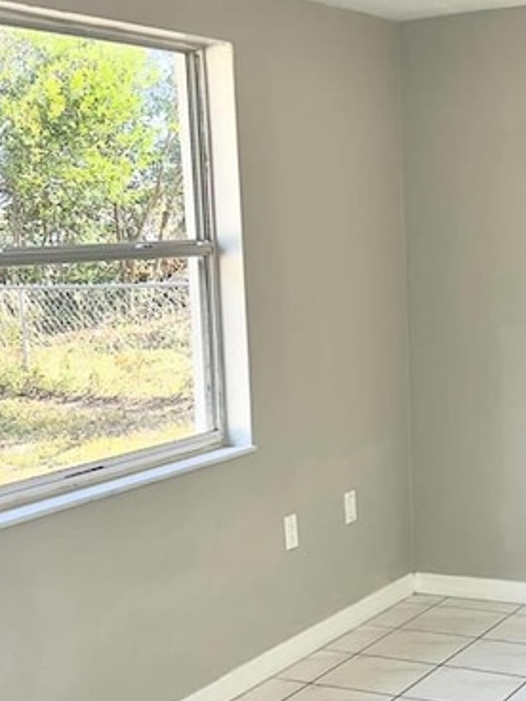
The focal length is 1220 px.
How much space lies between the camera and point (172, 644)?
351 cm

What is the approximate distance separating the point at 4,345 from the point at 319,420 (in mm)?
1359

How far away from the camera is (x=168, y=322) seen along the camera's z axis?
366 cm

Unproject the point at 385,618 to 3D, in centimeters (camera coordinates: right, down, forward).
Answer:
(45, 99, 443)

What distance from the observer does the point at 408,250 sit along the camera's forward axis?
4.62 m

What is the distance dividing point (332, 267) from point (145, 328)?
2.88 ft

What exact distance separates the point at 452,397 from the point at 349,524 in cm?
66

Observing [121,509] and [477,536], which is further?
[477,536]

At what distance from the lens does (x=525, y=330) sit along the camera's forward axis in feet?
14.5

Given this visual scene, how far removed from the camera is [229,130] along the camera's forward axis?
12.3 ft

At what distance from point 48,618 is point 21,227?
3.26 ft

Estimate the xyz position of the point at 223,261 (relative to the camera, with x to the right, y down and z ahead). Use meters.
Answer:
(-0.12, -0.27, 3.78)

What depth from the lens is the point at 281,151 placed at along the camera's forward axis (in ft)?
12.9

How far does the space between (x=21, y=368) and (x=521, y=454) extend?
206cm

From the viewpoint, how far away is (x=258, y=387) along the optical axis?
386 centimetres

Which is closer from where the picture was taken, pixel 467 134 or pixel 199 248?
pixel 199 248

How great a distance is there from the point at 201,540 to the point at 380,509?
3.56ft

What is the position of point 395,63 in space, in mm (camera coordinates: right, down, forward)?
(494, -1061, 4543)

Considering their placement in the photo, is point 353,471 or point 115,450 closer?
point 115,450

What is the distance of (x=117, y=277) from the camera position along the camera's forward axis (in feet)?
11.4

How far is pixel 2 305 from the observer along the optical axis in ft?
10.2
